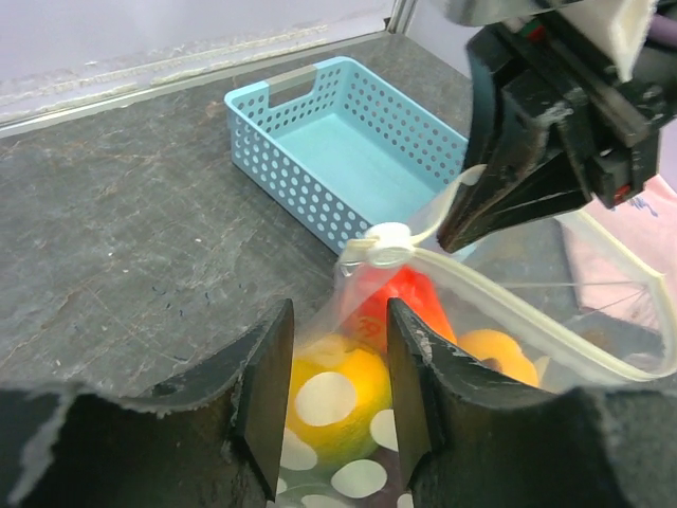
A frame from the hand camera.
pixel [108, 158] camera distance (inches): 17.6
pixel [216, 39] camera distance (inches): 23.7
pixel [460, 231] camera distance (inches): 8.7
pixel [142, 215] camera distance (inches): 16.3
